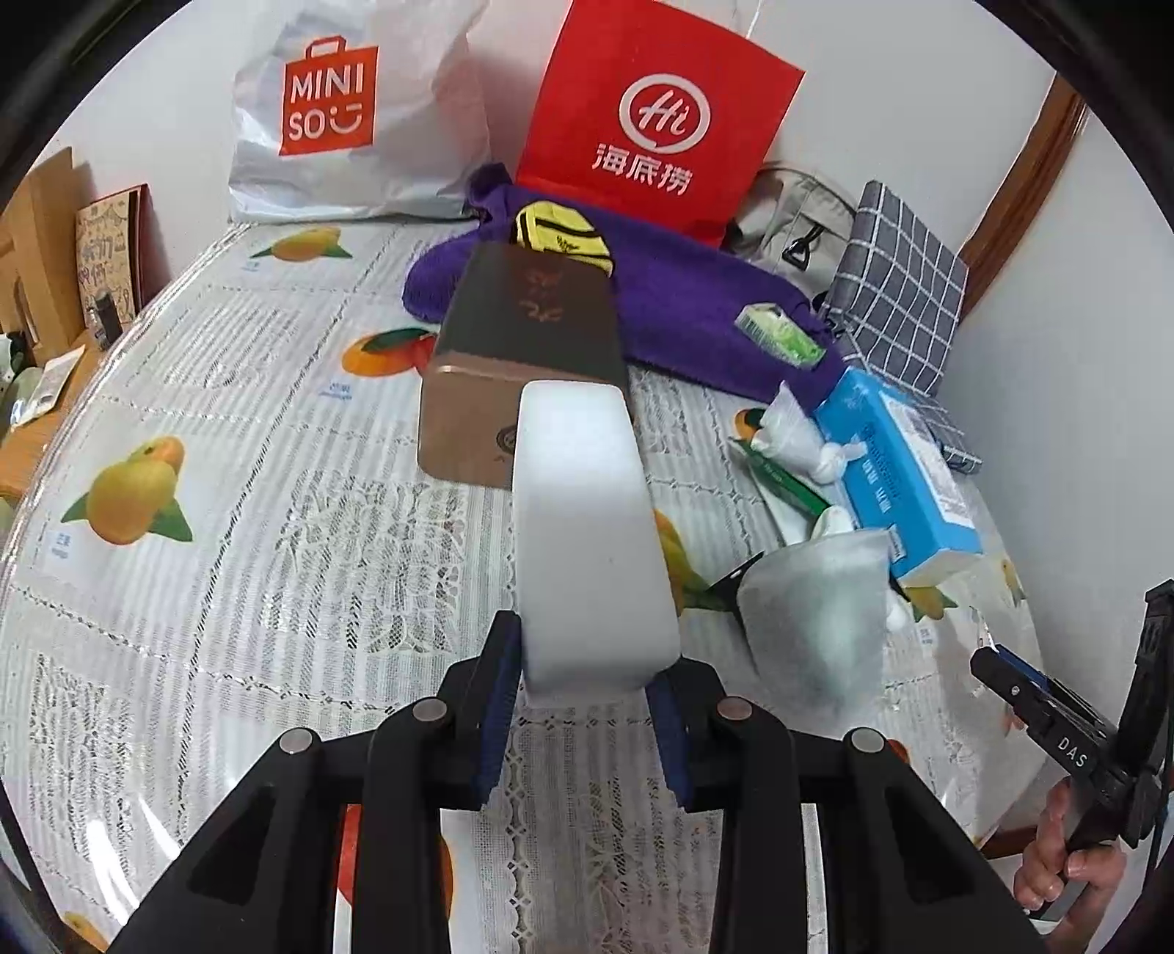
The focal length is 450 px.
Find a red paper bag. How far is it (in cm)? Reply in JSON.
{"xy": [633, 127], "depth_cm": 29.9}
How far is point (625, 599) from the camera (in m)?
0.10
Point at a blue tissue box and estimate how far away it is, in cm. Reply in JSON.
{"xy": [902, 488], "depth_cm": 23.7}
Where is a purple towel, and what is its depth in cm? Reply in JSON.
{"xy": [682, 293], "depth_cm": 37.2}
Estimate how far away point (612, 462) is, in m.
0.12
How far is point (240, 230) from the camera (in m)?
0.26
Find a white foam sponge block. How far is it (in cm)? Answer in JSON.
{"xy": [596, 614], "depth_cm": 9.3}
